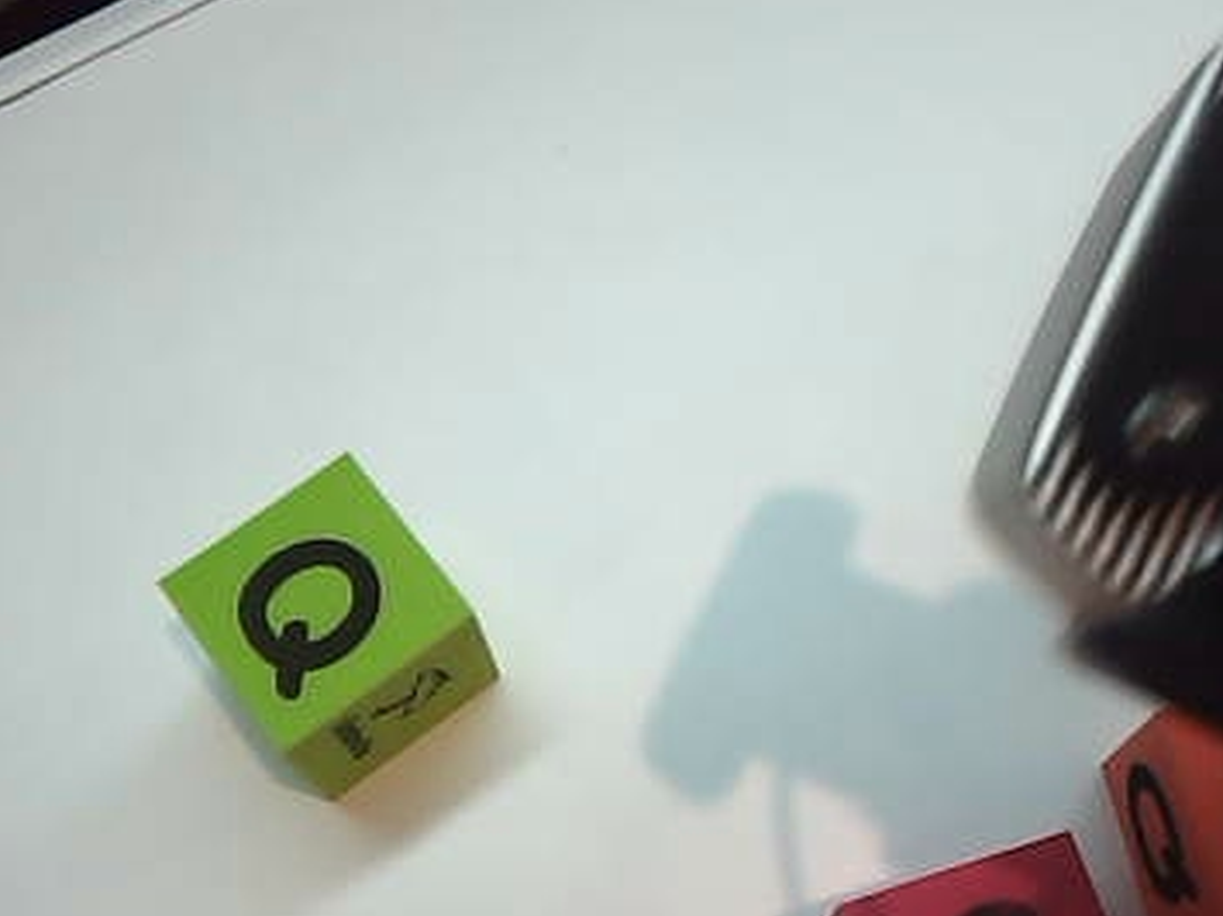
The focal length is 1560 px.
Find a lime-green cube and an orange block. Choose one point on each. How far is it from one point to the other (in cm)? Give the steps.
Lime-green cube: pixel (335, 628), depth ≈ 34.2 cm
Orange block: pixel (1179, 783), depth ≈ 33.0 cm
Difference in the image plane ≈ 18.3 cm
Depth difference = 34.2 - 33.0 = 1.2 cm
Total distance = sqrt(difference in the image plane^2 + depth difference^2) = sqrt(18.3^2 + 1.2^2) = 18.3 cm
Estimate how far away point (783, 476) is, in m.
0.404
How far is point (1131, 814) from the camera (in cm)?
35.8
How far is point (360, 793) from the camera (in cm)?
38.1
